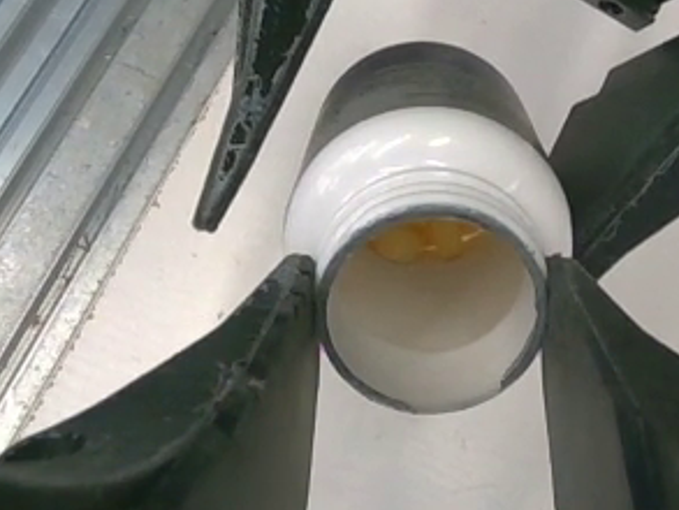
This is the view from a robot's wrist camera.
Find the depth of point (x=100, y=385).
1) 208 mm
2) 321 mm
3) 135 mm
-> 2
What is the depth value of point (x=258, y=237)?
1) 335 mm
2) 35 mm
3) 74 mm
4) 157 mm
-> 1
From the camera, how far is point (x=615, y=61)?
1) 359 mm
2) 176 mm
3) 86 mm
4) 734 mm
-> 1
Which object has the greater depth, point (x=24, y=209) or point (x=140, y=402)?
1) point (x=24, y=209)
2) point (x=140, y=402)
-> 1
